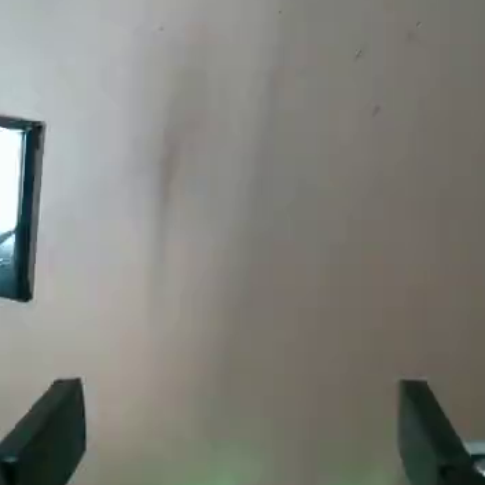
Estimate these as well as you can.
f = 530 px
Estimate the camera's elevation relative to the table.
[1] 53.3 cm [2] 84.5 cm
1
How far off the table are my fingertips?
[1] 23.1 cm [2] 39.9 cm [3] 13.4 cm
2
